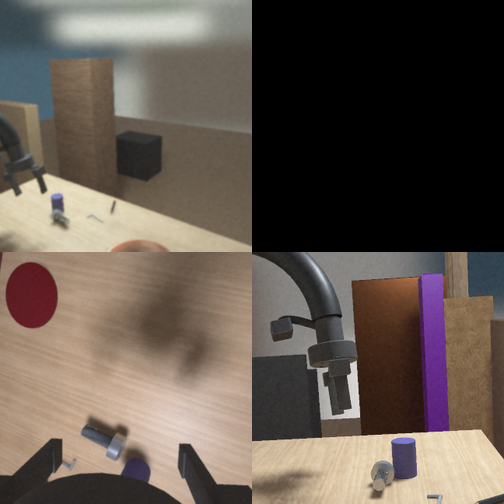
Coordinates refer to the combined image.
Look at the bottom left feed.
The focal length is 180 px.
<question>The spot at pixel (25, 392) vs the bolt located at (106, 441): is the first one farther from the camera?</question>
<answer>Yes</answer>
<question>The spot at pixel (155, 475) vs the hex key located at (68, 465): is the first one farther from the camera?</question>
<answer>No</answer>
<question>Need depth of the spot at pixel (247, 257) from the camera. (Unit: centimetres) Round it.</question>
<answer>20 centimetres.</answer>
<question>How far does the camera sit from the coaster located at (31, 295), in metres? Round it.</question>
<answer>That's 0.29 metres.</answer>
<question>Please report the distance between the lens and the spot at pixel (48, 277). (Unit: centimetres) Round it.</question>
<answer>Looks like 27 centimetres.</answer>
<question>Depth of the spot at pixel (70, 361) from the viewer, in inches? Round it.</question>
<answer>About 11 inches.</answer>
